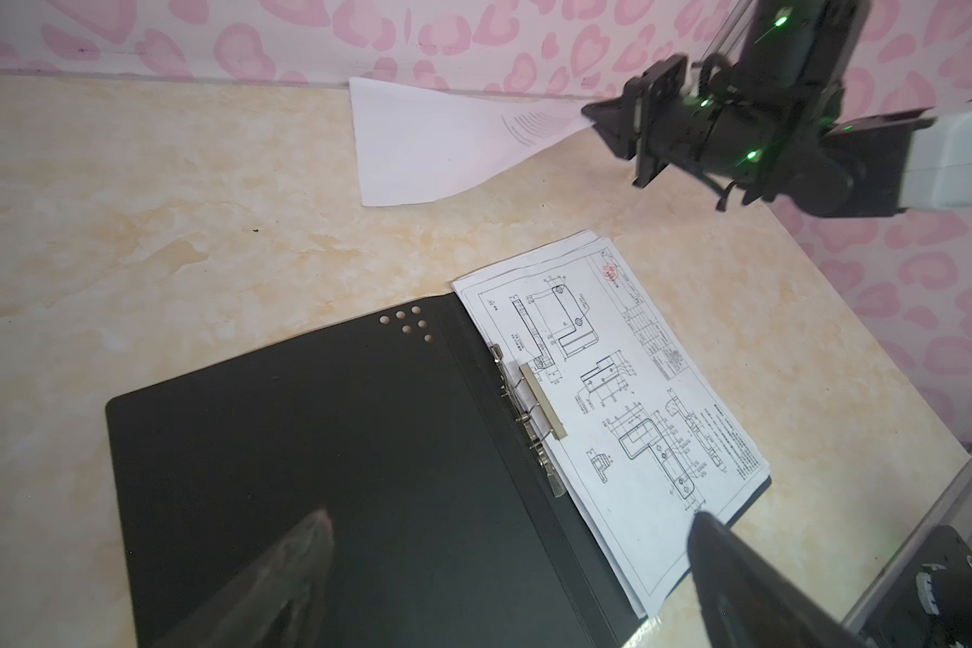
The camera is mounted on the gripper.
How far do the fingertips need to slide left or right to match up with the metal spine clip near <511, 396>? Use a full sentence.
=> Centering the tool tip on the metal spine clip near <511, 396> calls for a sideways translation of 0.7 cm to the right.
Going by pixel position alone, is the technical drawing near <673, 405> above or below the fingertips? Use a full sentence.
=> In the camera image, the technical drawing near <673, 405> is above the fingertips.
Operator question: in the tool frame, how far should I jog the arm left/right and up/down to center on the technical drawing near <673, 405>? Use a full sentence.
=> In the tool frame, pointing the fingers straight at the technical drawing near <673, 405> calls for a shift of 17.7 cm to the right and 15.3 cm down.
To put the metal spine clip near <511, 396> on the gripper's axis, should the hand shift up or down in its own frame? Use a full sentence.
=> For pointing at the metal spine clip near <511, 396>, the required vertical shift in the gripper's frame is down.
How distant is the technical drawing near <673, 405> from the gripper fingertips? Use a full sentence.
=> The gap between the jaw tips and the technical drawing near <673, 405> is about 33.6 cm.
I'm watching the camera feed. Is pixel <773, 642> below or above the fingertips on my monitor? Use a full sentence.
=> Pixel <773, 642> appears below the fingertips in the shot.
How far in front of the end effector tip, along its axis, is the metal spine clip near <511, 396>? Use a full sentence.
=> The gripper's remaining advance to be level with the metal spine clip near <511, 396> is 20.3 cm.
